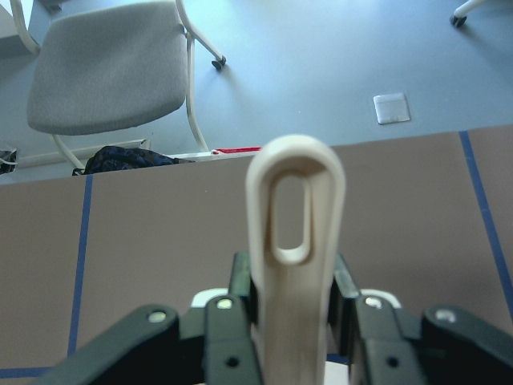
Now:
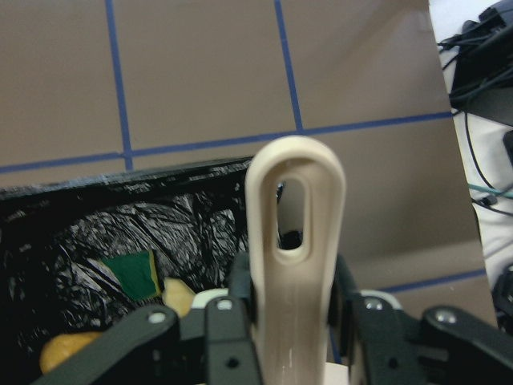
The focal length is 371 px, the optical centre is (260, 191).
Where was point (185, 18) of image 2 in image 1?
[369, 197]
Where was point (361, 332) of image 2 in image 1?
on the gripper
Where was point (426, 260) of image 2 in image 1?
out of view
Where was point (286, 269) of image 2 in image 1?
moved
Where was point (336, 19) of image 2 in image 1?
out of view
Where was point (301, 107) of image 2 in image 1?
out of view
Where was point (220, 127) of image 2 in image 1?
hidden
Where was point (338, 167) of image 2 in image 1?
moved
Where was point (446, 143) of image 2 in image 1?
out of view
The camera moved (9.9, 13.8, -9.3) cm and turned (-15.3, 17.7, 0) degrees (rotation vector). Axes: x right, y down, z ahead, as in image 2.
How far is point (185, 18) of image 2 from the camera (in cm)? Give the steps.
In image 1: (369, 197)
Lens distortion: small
Corrected for the turn = (369, 197) rotated by (15.3, -17.7, 0) degrees = (252, 97)
Shift in y = 97 − 18 = 79 px
Pixels from centre = 97 − 191 = -94 px
Depth = (focal length × move down − pixels from centre × move ahead) ÷ shift = (371 × 13.8 − (-94) × (-9.3)) ÷ 79 = (5119.8 − 874.2) ÷ 79 = 4245.6 ÷ 79 = 53.7 cm
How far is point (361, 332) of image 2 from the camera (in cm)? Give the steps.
In image 1: it moves with the camera, so can't triangulate
Depth ≈ 9.4 cm
